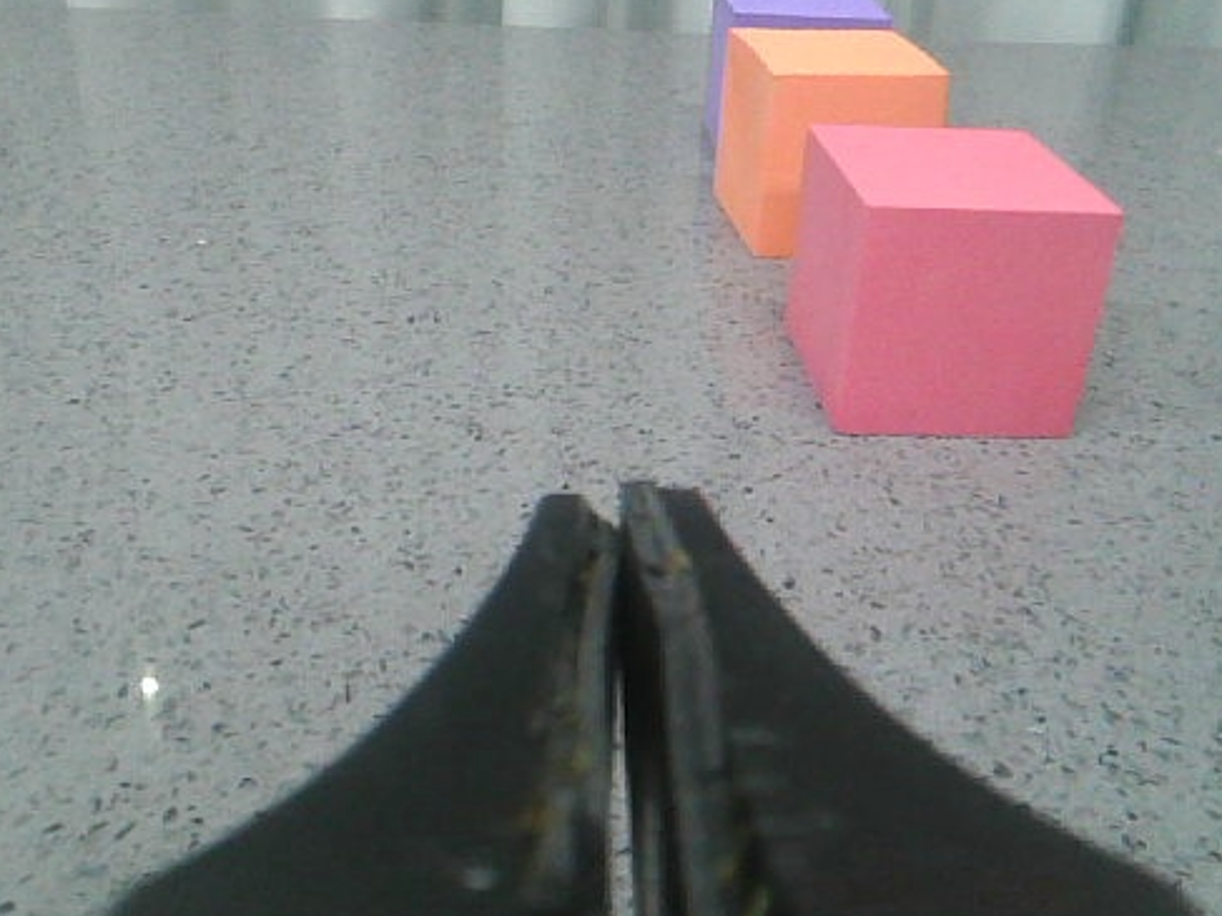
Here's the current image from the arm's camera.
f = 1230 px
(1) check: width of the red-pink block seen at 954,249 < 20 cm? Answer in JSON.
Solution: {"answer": true}
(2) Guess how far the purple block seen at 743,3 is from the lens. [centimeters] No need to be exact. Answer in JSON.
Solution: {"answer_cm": 48}
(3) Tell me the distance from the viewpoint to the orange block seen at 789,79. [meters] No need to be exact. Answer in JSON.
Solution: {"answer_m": 0.38}
